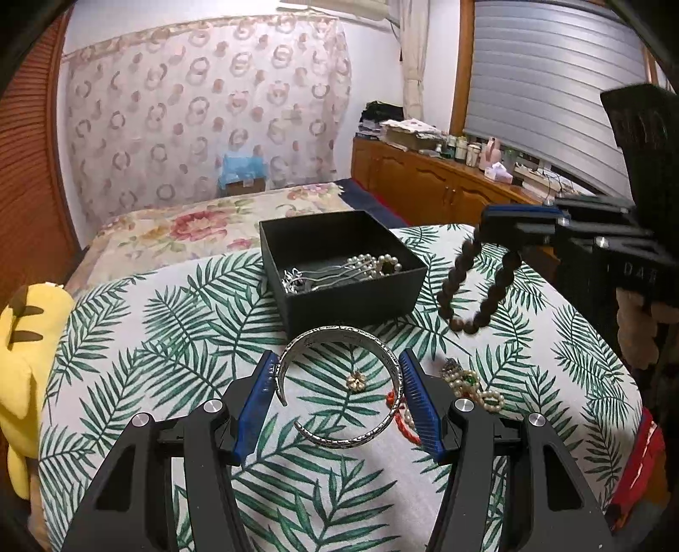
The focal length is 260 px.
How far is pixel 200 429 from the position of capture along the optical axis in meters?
0.06

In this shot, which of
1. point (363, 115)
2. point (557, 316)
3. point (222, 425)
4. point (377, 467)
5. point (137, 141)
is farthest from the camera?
point (363, 115)

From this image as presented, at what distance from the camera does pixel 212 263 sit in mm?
290

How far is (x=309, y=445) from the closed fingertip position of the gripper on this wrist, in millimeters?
75

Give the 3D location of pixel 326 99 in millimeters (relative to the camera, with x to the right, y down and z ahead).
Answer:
(-106, -1533, 1706)

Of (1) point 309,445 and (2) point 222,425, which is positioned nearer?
(2) point 222,425

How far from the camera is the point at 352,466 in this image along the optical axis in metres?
0.14

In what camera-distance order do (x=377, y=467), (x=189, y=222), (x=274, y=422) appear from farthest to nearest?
(x=189, y=222)
(x=274, y=422)
(x=377, y=467)

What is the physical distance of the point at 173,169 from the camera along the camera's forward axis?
1.51 m

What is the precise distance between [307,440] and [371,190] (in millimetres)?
2130

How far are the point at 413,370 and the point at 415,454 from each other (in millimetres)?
95

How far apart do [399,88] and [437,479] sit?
102.79 inches

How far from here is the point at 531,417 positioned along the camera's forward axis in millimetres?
61

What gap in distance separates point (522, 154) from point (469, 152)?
389mm

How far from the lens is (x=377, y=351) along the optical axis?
12.7 centimetres

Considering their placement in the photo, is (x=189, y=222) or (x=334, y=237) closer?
(x=334, y=237)

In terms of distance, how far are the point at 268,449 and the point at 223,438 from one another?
0.10 metres

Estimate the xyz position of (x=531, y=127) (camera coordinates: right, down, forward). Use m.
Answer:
(1.237, -1.038, 1.084)

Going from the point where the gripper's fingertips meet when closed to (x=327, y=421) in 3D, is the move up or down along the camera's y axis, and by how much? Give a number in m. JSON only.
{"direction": "down", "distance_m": 0.058}

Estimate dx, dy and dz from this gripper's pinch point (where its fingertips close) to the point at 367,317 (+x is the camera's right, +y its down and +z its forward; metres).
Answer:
(0.025, -0.010, 0.099)

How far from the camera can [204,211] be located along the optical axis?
1.10 metres

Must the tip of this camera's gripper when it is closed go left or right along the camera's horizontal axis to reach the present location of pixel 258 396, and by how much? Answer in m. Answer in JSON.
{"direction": "left", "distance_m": 0.029}

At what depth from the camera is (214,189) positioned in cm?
177.7

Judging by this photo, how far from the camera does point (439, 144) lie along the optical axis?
1.56 m

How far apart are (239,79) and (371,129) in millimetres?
1156

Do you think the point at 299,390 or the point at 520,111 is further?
the point at 520,111

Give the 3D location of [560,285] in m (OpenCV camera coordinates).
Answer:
(0.718, -0.011, 0.620)
